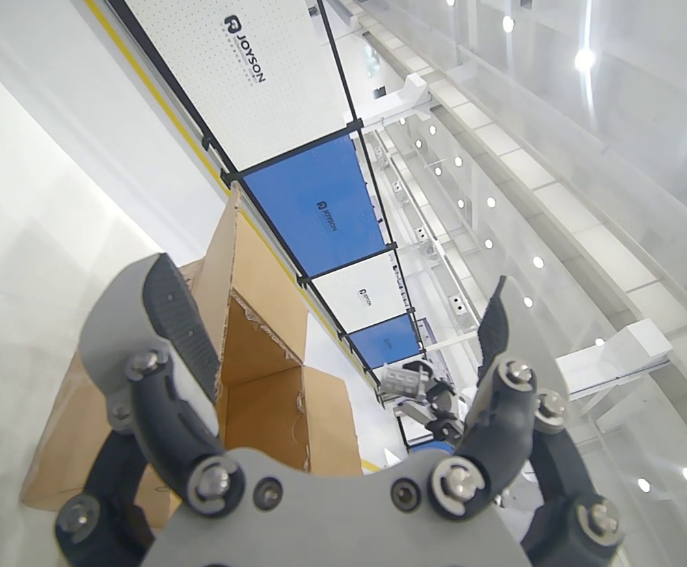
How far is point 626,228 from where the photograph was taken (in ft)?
14.830

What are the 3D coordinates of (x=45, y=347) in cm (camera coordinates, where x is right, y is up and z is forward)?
(-32.0, -7.0, 33.3)

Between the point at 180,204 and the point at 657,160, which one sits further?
the point at 657,160

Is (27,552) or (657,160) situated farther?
(657,160)

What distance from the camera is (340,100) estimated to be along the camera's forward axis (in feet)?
7.475

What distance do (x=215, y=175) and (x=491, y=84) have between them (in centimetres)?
577.1

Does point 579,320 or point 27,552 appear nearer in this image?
point 27,552

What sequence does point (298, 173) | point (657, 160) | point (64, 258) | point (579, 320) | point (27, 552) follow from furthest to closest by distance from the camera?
point (579, 320), point (657, 160), point (298, 173), point (64, 258), point (27, 552)

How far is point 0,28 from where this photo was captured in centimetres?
98.8

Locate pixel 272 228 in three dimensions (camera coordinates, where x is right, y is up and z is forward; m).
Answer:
(-0.661, 0.515, 3.020)

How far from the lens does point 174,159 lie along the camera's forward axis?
1921 millimetres

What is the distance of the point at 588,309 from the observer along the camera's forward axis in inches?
198.97

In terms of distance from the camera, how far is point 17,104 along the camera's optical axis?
0.368m

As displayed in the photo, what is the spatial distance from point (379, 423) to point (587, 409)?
150.04 inches

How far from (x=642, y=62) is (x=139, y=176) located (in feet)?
16.864

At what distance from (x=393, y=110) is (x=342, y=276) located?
4694 mm

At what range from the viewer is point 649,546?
15.752 feet

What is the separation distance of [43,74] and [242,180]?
1481 millimetres

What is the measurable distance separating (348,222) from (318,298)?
1.176 metres

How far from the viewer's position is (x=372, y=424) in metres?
4.759

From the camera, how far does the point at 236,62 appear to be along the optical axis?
194.2 centimetres

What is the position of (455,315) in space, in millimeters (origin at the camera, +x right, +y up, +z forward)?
(2301, -652, 6795)

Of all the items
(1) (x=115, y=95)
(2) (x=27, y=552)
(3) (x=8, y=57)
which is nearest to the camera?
(2) (x=27, y=552)
